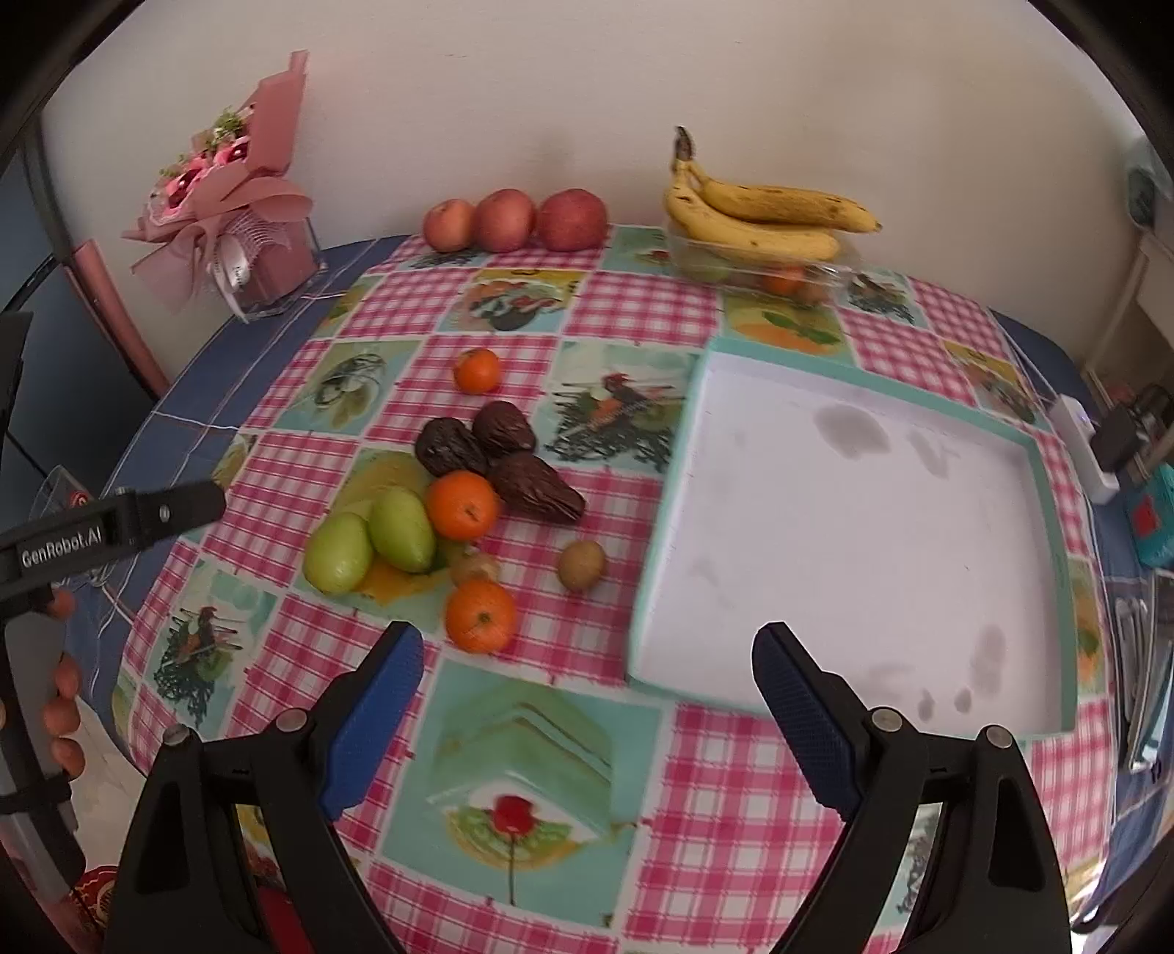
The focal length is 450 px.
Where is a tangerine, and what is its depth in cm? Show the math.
Location: (462, 505)
Edges: (446, 474), (477, 537)
Size in the image = √((477 − 446)² + (537 − 474)²) = 70 px
Real size ≈ 3.7 cm
Distance from the camera = focal length × real size ÷ size in the image = 450 × 3.7 ÷ 70 = 23.8 cm
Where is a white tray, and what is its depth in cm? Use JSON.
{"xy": [866, 511], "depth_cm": 23.0}
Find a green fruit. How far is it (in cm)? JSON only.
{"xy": [397, 525], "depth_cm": 22.0}
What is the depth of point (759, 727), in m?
0.180
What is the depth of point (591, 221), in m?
0.394
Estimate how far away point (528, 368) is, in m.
0.321
